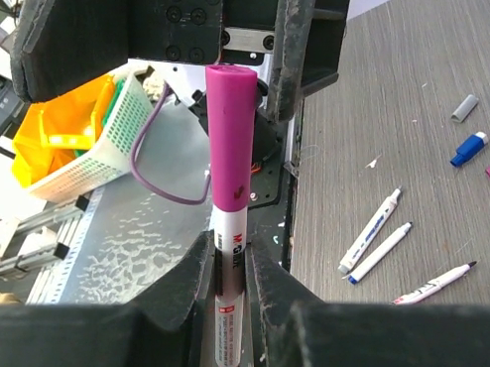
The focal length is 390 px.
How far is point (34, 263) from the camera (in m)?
0.819
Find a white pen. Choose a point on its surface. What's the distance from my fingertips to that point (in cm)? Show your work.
Where the fingertips would meet: pixel (230, 239), depth ≈ 14.9 cm
White pen: pixel (351, 258), depth ≈ 39.7 cm
Forward = object depth − fingertip depth = 39.7 − 14.9 = 24.8 cm
Right of the fingertips ≈ 11.9 cm
Down from the fingertips ≈ 4.9 cm
Distance = √(forward² + right² + down²) = √(24.8² + 11.9² + 4.9²) = 27.9 cm
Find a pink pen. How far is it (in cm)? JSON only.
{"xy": [232, 84], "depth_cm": 8.8}
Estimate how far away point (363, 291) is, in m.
0.379
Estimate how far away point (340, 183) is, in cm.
47.0
